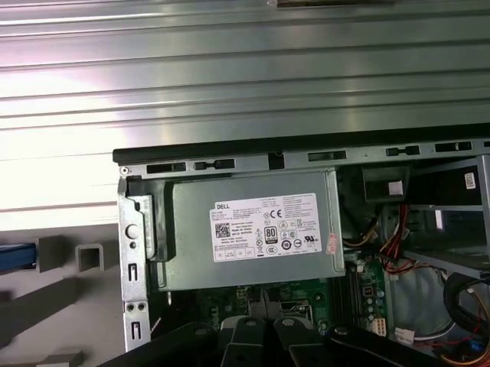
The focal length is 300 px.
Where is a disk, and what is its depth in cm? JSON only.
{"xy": [14, 256], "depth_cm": 29.7}
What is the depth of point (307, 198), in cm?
21.8
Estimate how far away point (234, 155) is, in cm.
20.9
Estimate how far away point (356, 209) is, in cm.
36.9
